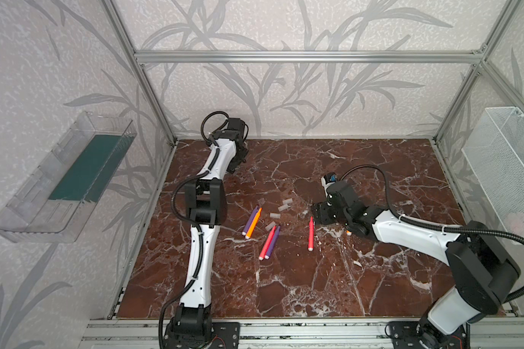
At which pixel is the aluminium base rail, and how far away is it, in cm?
(102, 337), 76.6 cm
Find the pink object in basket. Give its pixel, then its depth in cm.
(518, 227), 73.6 cm
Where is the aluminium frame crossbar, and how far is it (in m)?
(466, 57), 0.969 m
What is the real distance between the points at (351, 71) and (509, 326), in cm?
92.2
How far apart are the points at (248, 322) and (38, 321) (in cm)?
48.4
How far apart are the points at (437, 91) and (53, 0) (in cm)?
122.7
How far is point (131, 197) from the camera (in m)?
0.992
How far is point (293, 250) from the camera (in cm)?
91.3
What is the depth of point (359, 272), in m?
0.865
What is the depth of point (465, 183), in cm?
110.9
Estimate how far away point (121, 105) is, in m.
0.939
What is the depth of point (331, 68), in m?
1.031
